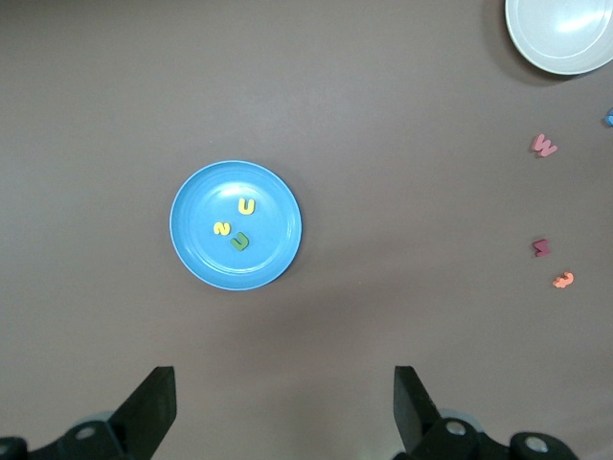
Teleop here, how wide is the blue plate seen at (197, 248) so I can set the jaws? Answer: 19.8 centimetres.
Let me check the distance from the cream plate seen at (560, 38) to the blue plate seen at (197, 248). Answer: 62.3 centimetres.
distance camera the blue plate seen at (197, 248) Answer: 57.6 centimetres.
